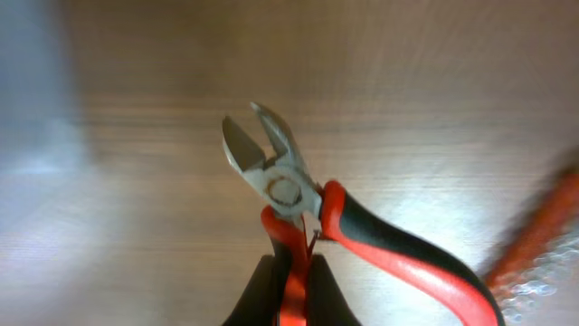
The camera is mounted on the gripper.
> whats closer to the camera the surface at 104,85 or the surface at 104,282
surface at 104,85
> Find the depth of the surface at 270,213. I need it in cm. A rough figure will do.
8
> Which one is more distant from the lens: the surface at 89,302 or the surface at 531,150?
surface at 89,302
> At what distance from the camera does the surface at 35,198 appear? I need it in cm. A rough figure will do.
19
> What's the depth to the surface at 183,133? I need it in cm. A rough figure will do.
17
